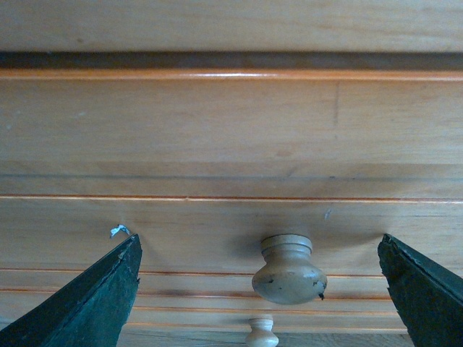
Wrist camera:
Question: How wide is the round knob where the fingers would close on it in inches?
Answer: 0.8 inches

